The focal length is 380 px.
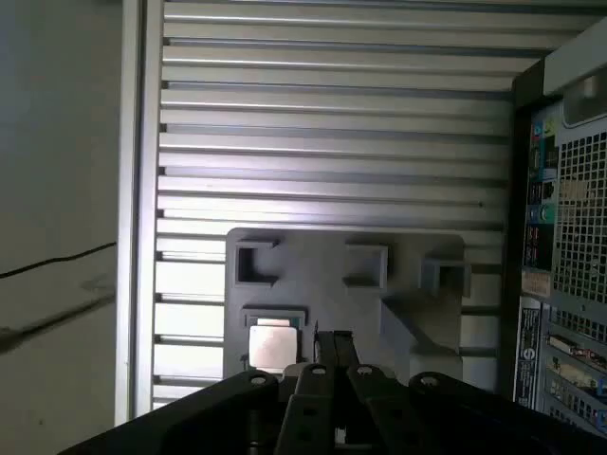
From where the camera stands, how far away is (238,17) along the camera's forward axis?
342 millimetres

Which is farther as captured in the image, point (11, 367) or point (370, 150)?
point (11, 367)

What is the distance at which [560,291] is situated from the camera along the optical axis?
0.28m

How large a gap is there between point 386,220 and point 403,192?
0.098 feet

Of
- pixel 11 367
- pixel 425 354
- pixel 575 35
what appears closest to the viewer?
pixel 425 354

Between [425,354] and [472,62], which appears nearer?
[425,354]

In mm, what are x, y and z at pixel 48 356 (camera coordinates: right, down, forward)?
(-833, 407, 1208)

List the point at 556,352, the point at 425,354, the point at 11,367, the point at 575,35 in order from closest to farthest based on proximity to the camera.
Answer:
1. the point at 425,354
2. the point at 556,352
3. the point at 575,35
4. the point at 11,367

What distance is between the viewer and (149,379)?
35.6 centimetres

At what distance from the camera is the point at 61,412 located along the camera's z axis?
1223mm

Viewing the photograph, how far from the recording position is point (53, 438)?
1.23 metres

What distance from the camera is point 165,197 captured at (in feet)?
1.15

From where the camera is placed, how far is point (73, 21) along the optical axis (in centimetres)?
117.0

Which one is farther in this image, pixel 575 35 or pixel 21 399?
pixel 21 399

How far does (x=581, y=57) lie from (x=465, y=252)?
0.17m

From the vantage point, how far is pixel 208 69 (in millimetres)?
344

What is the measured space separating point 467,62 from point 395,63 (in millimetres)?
65

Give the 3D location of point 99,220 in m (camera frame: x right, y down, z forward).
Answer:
(-0.655, -0.037, 1.188)

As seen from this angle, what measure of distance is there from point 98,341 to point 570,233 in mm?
1320

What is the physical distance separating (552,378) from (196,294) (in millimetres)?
318

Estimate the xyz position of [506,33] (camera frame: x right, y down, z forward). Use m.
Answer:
(0.184, -0.181, 0.337)

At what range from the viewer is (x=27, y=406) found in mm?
1222

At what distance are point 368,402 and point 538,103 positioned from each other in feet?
0.99
